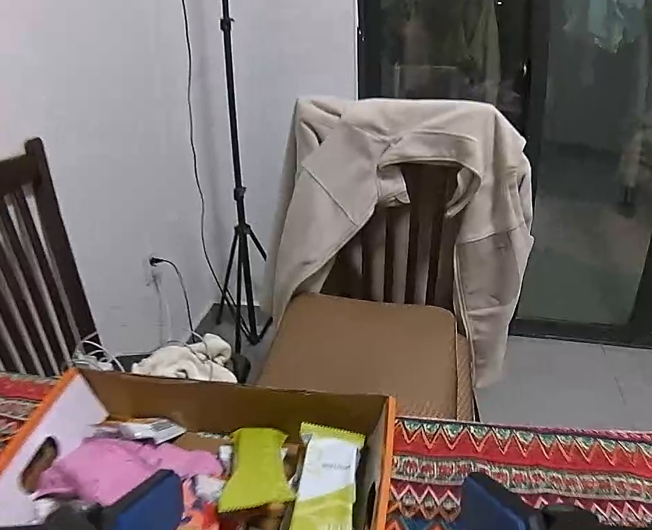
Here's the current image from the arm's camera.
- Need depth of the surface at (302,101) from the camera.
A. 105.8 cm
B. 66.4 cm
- A
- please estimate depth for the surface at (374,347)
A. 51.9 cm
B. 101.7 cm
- B
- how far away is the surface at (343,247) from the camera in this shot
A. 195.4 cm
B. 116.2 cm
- B
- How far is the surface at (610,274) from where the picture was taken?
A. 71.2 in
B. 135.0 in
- A
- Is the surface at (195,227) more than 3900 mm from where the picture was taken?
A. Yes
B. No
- B
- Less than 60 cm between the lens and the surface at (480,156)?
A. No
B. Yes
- A
